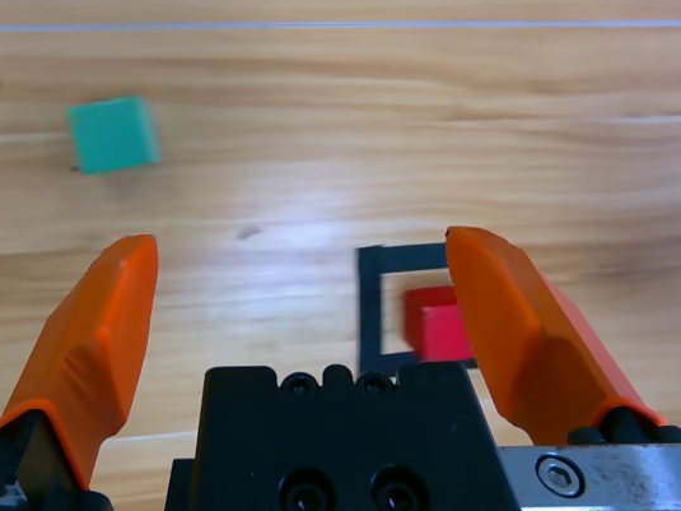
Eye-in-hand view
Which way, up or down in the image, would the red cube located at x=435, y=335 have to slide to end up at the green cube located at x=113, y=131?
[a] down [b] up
b
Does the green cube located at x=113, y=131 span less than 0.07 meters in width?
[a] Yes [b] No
a
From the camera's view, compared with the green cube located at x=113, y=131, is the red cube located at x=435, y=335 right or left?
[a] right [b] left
a
